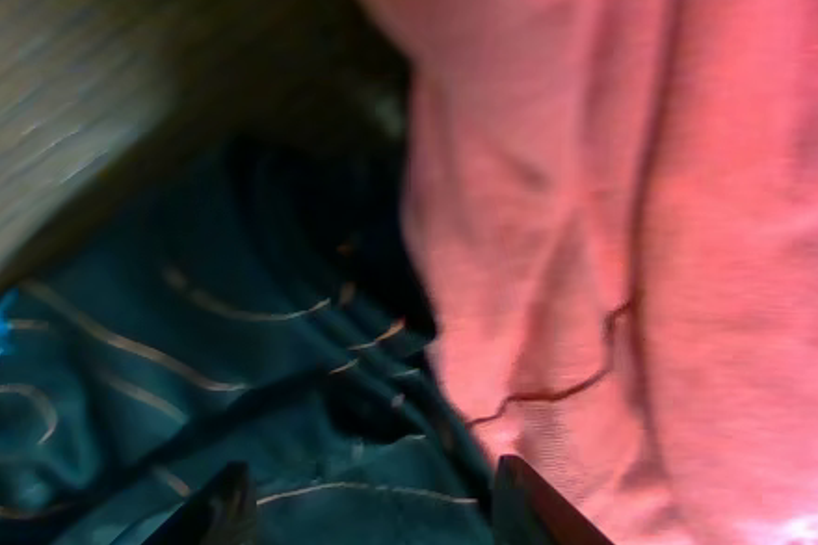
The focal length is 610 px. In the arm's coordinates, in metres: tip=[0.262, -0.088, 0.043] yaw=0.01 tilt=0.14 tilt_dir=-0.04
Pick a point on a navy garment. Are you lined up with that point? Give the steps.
Navy garment: at (209, 346)
Going straight down, the gripper lands at: (345, 370)
Offset right in the image ≈ -0.029 m
Offset up in the image ≈ 0.005 m
Image right, in the arm's axes = (cos(yaw), sin(yaw)) = (cos(0.01), sin(0.01)) = (1.000, 0.010)
Image up, in the arm's axes = (-sin(yaw), cos(yaw)) = (-0.010, 1.000)
Move = offset right * image right + offset up * image up = -0.029 * (1.000, 0.010) + 0.005 * (-0.010, 1.000) = (-0.029, 0.005) m
Goal = tip + move = (0.262, -0.088) + (-0.029, 0.005) = (0.233, -0.083) m
Length of the move = sqrt((-0.029)^2 + 0.005^2) = 0.029 m
Lined up (within 0.02 m)? 0.029 >= 0.02, so no
